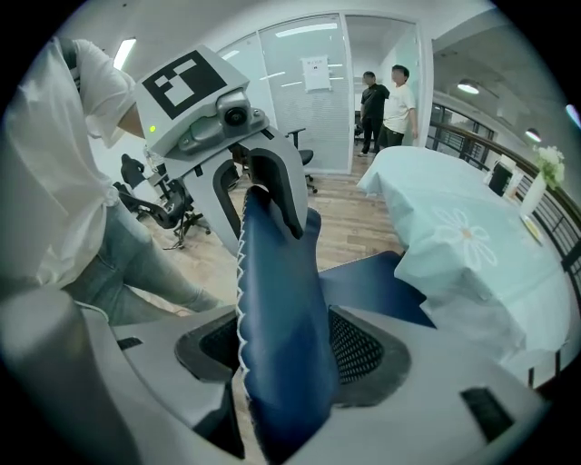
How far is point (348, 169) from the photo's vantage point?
6.536 ft

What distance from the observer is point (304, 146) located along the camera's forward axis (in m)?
1.901

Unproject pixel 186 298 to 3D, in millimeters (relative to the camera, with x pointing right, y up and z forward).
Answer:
(-464, -271, 492)

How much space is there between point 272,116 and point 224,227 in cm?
238.8

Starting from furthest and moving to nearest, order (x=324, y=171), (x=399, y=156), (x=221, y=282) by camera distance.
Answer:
(x=324, y=171) > (x=221, y=282) > (x=399, y=156)

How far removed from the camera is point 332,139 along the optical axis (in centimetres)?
171.2

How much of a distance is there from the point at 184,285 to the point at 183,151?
614 mm

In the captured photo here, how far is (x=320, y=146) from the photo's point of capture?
184.4 centimetres

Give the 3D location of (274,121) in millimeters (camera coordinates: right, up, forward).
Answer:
(-245, 1761, 1695)

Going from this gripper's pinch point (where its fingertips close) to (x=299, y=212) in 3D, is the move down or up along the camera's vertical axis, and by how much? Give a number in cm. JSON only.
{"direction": "up", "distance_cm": 7.6}

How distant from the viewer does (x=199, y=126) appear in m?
0.081

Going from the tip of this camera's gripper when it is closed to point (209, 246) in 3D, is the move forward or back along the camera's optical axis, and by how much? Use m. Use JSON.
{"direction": "forward", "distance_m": 1.254}

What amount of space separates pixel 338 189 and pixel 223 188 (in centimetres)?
186.6

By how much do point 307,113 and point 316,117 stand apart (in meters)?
0.143

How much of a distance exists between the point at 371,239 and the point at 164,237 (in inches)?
106.68

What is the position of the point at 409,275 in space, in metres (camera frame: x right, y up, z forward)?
(0.229, -0.073, 0.209)

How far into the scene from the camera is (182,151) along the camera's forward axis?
3.29 inches

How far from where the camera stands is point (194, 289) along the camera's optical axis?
21.28 inches

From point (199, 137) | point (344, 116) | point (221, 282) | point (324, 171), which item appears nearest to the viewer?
point (199, 137)

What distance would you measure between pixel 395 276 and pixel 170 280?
722 millimetres

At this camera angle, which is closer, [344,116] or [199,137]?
[199,137]

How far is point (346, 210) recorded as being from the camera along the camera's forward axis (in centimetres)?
140.2

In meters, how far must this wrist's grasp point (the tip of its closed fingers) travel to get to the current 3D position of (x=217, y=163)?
0.127

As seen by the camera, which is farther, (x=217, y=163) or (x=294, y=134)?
(x=294, y=134)

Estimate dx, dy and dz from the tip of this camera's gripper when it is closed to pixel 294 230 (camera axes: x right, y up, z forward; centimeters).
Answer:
(1.0, 6.0, 2.0)

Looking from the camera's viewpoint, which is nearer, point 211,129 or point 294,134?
point 211,129

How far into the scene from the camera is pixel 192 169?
92 millimetres
